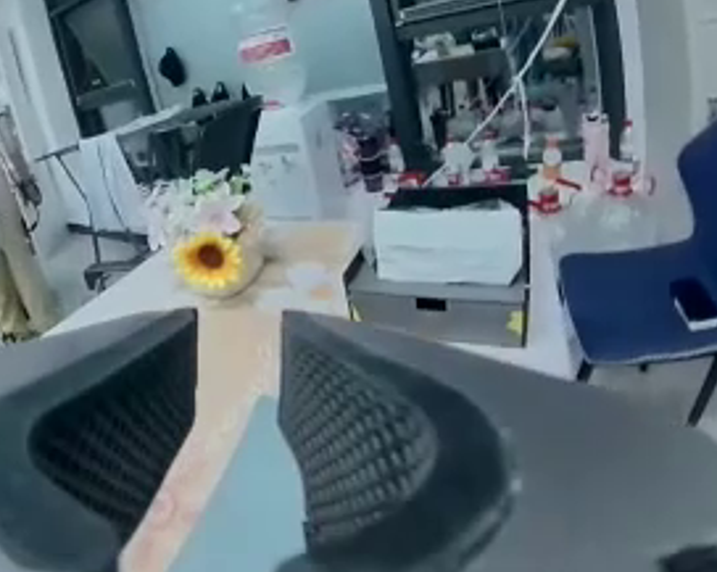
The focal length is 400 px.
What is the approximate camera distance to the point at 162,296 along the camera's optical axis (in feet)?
2.134

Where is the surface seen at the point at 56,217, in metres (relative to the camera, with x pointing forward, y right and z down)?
(2.752, -2.494, -0.396)

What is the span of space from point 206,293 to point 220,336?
0.101 metres

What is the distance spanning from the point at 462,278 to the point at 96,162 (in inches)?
66.01

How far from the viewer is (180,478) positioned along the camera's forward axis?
38.5 centimetres

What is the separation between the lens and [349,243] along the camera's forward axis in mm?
721

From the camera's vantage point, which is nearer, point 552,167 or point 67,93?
point 552,167

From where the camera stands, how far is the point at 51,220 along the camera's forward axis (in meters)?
2.710

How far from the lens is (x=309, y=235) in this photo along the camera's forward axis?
764 millimetres

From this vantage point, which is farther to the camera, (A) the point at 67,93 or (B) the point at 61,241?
(B) the point at 61,241

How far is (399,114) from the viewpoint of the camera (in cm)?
175.2

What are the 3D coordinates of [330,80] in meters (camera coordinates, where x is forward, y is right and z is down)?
(1.836, -0.104, -1.012)

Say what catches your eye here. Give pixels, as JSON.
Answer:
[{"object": "notebook", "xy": [243, 528]}]

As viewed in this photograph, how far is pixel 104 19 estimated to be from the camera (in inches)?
77.65

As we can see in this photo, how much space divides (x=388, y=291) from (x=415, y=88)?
5.197 ft

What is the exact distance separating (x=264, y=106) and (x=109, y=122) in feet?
6.747

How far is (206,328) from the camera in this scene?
1.877ft

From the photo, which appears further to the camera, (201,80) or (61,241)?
(61,241)
